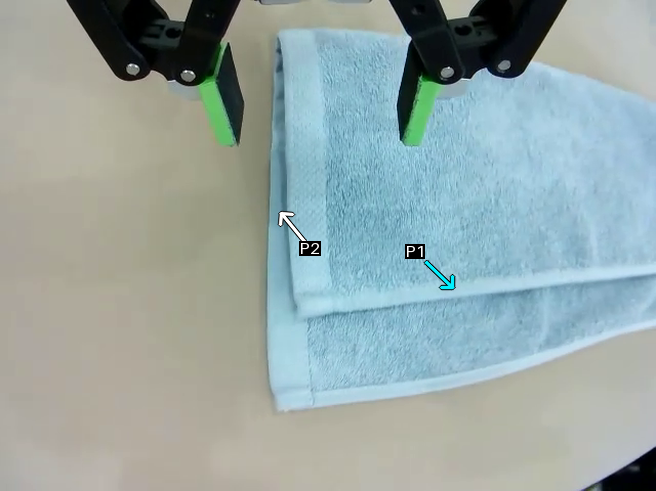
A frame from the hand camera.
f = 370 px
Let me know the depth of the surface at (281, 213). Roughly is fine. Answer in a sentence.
The surface at (281, 213) has a depth from the camera of 7 inches.
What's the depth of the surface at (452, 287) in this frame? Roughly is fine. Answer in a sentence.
From the viewpoint of this photo, the surface at (452, 287) is 7 inches away.
